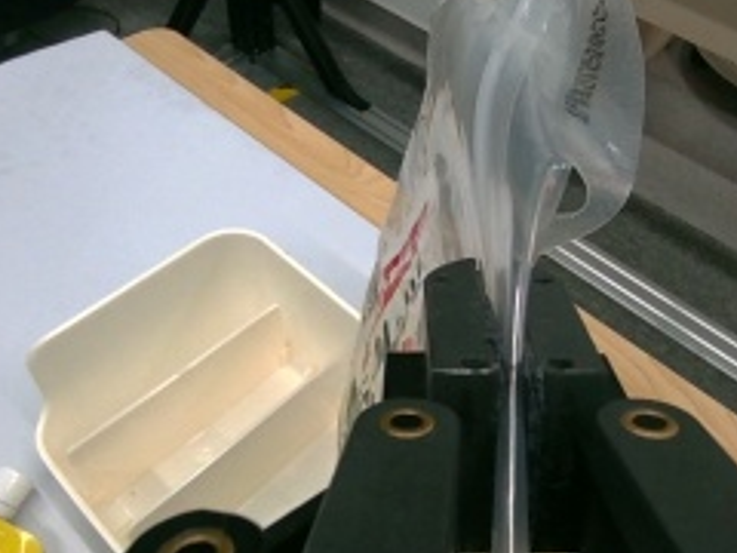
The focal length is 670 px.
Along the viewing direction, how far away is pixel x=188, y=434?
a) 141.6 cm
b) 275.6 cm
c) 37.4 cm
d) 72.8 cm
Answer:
c
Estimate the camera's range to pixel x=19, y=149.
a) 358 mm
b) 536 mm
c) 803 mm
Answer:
b
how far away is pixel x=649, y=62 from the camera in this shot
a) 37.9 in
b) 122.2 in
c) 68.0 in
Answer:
c
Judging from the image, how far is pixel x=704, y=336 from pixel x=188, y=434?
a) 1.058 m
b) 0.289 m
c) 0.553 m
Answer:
a
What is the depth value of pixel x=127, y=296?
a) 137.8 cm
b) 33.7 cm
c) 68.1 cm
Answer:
b
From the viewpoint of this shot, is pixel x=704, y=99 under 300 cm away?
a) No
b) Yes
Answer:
b
